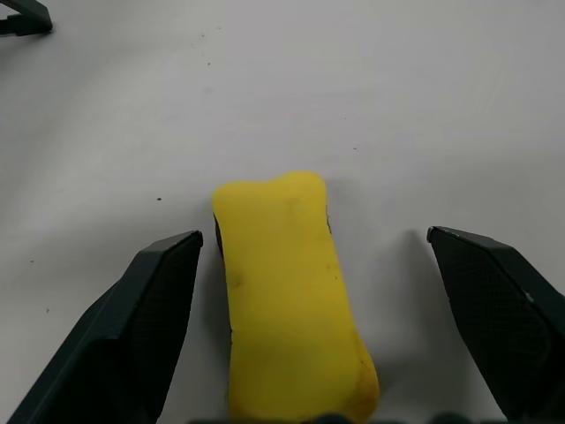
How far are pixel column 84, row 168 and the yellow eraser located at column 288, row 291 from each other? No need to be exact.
9 cm
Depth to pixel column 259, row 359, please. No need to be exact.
8 cm
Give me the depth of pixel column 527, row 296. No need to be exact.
6 cm
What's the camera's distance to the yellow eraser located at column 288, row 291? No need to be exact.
8 cm
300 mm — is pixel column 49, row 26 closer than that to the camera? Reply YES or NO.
YES
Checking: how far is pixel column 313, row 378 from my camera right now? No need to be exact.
7 cm
